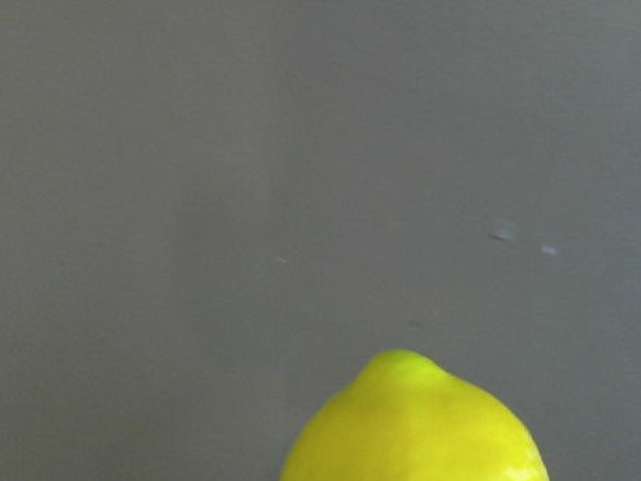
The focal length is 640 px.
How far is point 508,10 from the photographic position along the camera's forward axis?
0.204 meters

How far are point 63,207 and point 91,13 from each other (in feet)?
0.225

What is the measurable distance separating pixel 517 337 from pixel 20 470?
0.176m

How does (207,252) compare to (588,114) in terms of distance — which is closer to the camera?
(588,114)

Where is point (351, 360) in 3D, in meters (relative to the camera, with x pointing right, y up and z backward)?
(0.010, -0.040, -0.215)

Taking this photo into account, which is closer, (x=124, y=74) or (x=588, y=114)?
(x=588, y=114)

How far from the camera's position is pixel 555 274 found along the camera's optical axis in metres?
0.204

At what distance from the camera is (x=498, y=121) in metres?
0.205

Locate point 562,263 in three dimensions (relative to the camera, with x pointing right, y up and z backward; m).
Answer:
(0.078, -0.007, -0.203)

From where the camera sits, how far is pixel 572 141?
202 mm

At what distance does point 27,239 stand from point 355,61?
129mm

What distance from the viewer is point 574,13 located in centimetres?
20.1

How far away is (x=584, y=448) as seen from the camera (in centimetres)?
20.4

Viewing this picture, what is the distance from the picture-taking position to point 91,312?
228 mm

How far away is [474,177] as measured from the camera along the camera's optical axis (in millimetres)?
207

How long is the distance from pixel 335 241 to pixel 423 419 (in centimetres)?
9.2

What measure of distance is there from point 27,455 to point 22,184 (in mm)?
94

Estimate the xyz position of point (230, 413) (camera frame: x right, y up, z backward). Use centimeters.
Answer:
(-3.0, -5.8, -22.1)

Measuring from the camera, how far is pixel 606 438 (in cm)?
20.3

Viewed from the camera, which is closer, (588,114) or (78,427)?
(588,114)

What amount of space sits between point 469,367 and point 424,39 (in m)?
0.109
